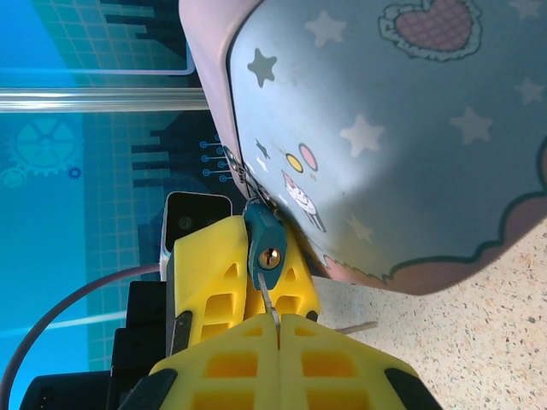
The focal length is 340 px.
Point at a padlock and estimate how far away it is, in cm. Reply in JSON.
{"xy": [265, 241], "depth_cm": 11.1}
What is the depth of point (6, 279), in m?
0.668
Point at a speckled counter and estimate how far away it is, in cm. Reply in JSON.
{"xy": [487, 341], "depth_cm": 20.9}
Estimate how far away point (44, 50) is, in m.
0.641
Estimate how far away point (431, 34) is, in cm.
5.1
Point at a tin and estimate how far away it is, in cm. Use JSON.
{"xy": [411, 144], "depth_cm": 5.2}
